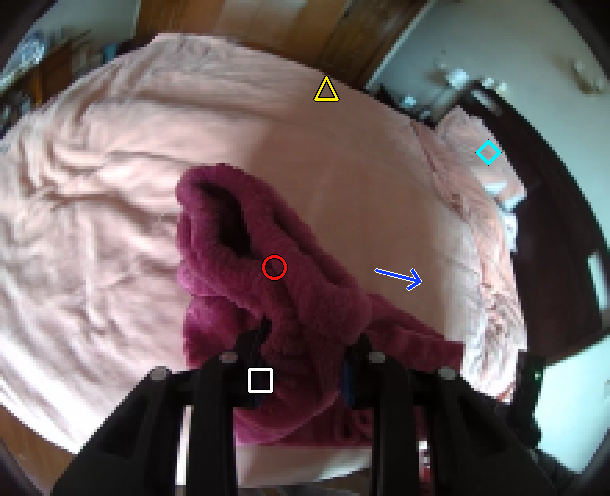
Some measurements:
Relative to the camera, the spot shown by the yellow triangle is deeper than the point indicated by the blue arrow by 47.8cm.
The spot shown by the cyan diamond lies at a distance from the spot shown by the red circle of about 135.2cm.
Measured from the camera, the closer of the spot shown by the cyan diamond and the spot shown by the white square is the spot shown by the white square.
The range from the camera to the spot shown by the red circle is 10.0cm.
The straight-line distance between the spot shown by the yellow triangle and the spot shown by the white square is 119.8cm.
